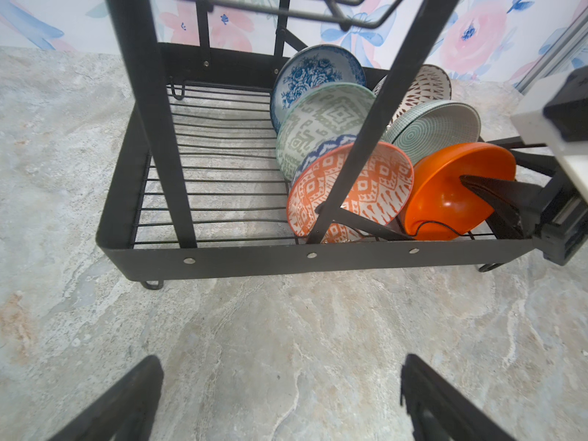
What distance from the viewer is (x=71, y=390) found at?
16.9 centimetres

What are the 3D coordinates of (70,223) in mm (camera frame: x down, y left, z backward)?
(3, 220, -231)

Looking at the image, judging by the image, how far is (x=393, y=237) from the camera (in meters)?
0.218

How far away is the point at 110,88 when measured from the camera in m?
0.347

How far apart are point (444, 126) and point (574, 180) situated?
15.3 cm

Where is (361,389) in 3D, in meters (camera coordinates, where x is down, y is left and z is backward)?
(0.135, -0.057, -0.212)

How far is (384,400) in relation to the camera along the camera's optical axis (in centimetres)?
21.1

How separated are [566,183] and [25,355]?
42.5cm

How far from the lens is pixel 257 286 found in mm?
240

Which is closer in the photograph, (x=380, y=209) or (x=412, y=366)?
(x=412, y=366)

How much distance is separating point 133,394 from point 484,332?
320 mm

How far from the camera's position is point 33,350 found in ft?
0.575

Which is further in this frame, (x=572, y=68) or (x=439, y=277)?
(x=572, y=68)

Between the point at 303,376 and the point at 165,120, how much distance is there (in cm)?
20.3

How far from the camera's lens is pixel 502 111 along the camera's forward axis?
562 millimetres

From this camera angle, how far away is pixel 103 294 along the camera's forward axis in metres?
0.205

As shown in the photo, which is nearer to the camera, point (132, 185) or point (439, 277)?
point (132, 185)

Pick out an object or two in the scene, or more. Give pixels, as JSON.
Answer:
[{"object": "black wire dish rack", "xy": [240, 263]}]
